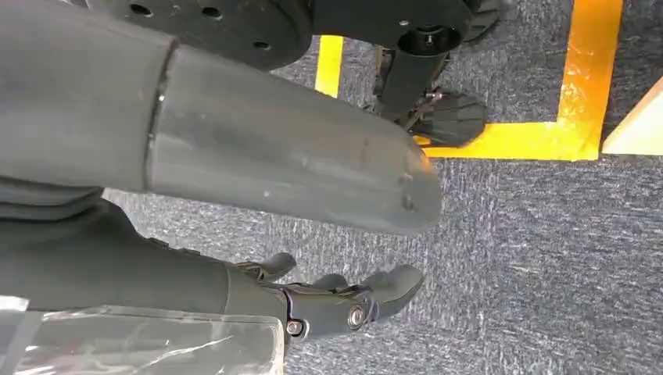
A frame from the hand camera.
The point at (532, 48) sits 565 millimeters from the camera.
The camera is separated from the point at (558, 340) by 530 millimeters.
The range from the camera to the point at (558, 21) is 549 millimeters.
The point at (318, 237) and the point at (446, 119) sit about 361 millimeters from each other.
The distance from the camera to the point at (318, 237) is 751 millimeters.
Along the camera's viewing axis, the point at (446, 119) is 611 millimeters out.
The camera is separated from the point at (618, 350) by 495 millimeters.
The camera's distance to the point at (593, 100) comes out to 522 millimeters.
